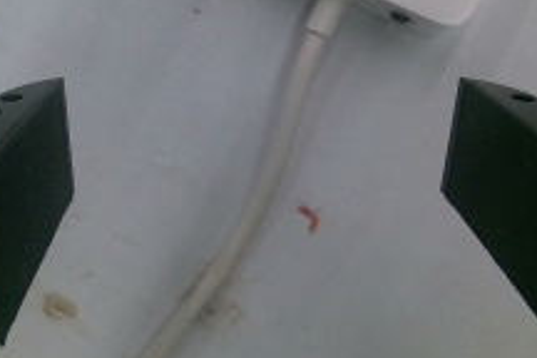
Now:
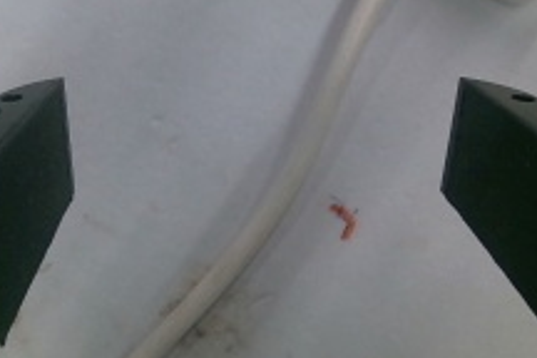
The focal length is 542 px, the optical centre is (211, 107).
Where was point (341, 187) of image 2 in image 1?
[305, 193]
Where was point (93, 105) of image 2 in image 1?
[108, 149]
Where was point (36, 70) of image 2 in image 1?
hidden
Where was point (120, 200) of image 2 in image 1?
[138, 219]
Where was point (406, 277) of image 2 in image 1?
[361, 255]
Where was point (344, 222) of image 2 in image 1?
[310, 219]
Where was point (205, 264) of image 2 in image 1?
[208, 260]
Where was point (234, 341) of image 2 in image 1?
[237, 314]
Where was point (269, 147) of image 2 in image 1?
[246, 168]
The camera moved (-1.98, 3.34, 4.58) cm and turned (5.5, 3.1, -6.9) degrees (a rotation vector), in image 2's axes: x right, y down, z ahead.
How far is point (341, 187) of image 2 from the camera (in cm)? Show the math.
Same point in image 1: (305, 193)
Lens distortion: small
Corrected for the turn = (305, 193) rotated by (-5.5, -3.1, 6.9) degrees = (262, 256)
Disparity in x = 262 − 341 = -79 px
Pixels from centre = 262 − 211 = 51 px
Depth = (focal length × move right − pixels from centre × move ahead) ÷ disparity = (542 × (-1.98) − 51 × 4.58) ÷ (-79) = (-1073.16 − 233.58) ÷ (-79) = -1306.74 ÷ (-79) = 16.5 cm
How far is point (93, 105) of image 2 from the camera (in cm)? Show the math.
Same point in image 1: (108, 149)
Lens distortion: small
Corrected for the turn = (108, 149) rotated by (-5.5, -3.1, 6.9) degrees = (68, 188)
Disparity in y = 188 − 105 = 83 px
Pixels from centre = 188 − 107 = 81 px
Depth = (focal length × move down − pixels from centre × move ahead) ÷ disparity = (542 × 3.34 − 81 × 4.58) ÷ 83 = (1810.28 − 370.98) ÷ 83 = 1439.3 ÷ 83 = 17.3 cm
